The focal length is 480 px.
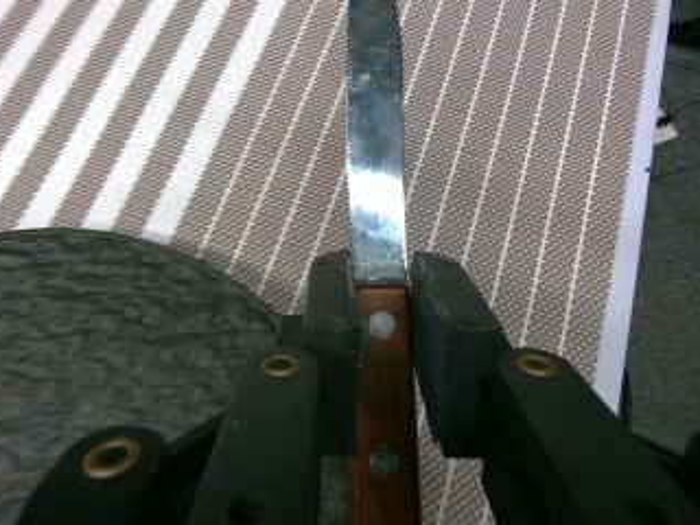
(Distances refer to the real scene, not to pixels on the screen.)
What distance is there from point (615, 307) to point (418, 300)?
4.31 inches

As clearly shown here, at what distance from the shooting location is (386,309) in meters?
0.091

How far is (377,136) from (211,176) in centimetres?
9.7

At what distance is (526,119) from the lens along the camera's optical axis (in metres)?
0.187

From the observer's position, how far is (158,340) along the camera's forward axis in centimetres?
14.1

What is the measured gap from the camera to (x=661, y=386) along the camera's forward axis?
792 millimetres

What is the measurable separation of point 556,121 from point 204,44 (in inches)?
5.77

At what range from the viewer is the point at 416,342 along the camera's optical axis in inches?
3.47

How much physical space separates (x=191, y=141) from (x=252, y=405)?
146 mm

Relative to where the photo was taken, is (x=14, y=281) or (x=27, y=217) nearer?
(x=14, y=281)

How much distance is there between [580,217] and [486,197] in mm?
35

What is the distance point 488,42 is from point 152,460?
0.659 feet

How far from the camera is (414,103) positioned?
0.188 meters

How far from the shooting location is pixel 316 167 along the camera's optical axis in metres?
0.179

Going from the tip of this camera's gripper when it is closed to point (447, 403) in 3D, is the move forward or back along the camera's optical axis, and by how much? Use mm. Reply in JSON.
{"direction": "back", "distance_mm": 38}

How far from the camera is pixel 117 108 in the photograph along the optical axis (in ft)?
0.614

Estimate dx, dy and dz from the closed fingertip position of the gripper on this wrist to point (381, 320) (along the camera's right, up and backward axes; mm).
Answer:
(-1, -5, 22)

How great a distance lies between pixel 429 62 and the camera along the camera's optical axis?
195 millimetres

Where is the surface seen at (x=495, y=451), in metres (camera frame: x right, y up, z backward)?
(0.022, -0.028, -0.072)

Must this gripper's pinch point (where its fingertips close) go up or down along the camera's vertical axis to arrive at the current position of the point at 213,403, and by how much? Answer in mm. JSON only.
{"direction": "down", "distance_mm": 34}

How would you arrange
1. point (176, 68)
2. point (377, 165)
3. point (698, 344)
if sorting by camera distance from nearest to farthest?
point (377, 165), point (176, 68), point (698, 344)

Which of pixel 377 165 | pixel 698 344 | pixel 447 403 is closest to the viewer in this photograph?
pixel 447 403

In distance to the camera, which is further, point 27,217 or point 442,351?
point 27,217

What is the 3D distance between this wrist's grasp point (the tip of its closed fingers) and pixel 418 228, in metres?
0.065

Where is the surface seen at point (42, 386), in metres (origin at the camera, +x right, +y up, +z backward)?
(-0.092, -0.037, -0.140)

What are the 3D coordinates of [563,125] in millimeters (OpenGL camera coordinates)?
(84, 54, -187)

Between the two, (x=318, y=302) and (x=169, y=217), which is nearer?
(x=318, y=302)
